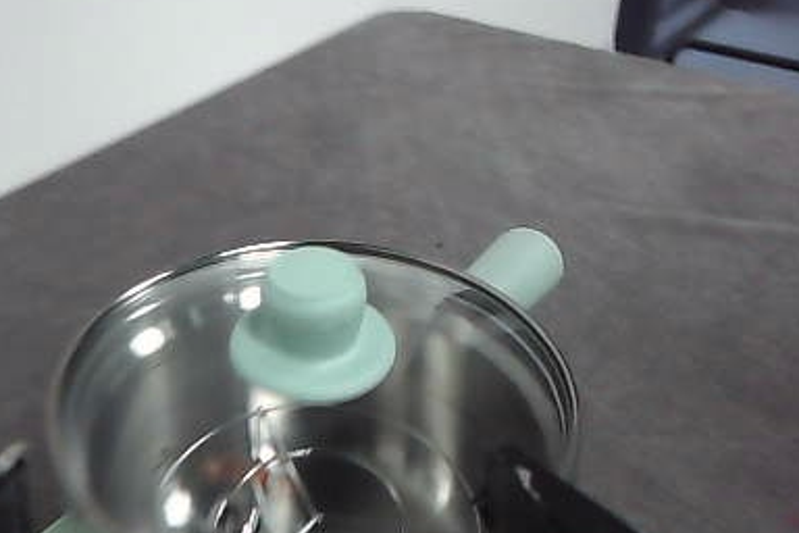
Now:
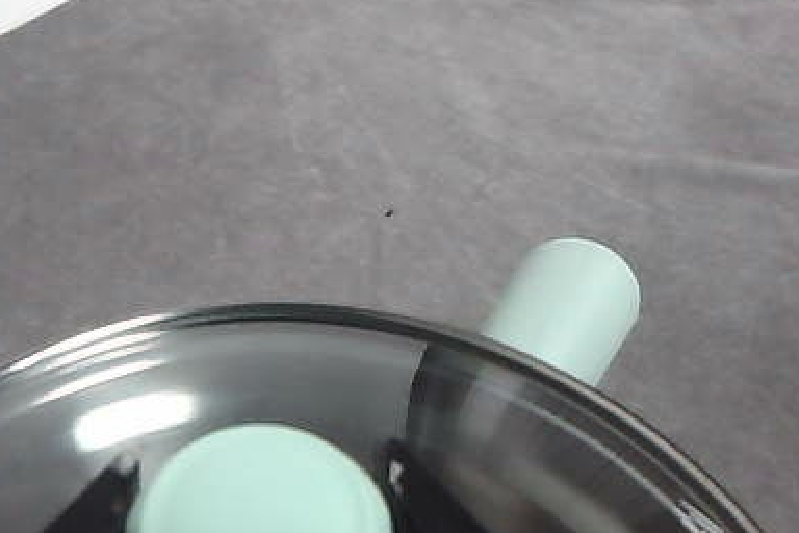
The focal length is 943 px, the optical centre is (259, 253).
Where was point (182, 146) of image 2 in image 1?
[289, 197]
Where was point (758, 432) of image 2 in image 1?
[692, 393]
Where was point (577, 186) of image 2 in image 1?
[587, 231]
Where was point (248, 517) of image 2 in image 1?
[297, 258]
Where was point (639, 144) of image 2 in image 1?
[642, 203]
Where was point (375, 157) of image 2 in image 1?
[433, 207]
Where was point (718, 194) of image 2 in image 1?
[698, 240]
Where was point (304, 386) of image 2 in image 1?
hidden
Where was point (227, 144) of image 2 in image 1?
[323, 196]
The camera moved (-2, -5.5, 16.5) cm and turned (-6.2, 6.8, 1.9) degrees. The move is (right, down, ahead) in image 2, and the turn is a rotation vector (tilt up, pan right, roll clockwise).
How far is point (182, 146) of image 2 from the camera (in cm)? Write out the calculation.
Match in image 1: (289, 197)
Lens distortion: small
With the camera's turn undone = (289, 197) rotated by (6.2, -6.8, -1.9) degrees = (173, 94)
Shift in y = 94 − 146 = -52 px
Pixels from centre = 94 − 253 = -159 px
Depth = (focal length × move down − pixels from centre × move ahead) ÷ shift = (943 × (-5.5) − (-159) × 16.5) ÷ (-52) = (-5186.5 − (-2623.5)) ÷ (-52) = -2563 ÷ (-52) = 49.3 cm
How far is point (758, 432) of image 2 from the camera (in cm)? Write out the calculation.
Match in image 1: (692, 393)
Lens distortion: small
With the camera's turn undone = (692, 393) rotated by (6.2, -6.8, -1.9) degrees = (562, 274)
Shift in x = 562 − 758 = -196 px
Pixels from centre = 562 − 259 = 303 px
Depth = (focal length × move right − pixels from centre × move ahead) ÷ shift = (943 × (-2) − 303 × 16.5) ÷ (-196) = (-1886 − 4999.5) ÷ (-196) = -6885.5 ÷ (-196) = 35.1 cm
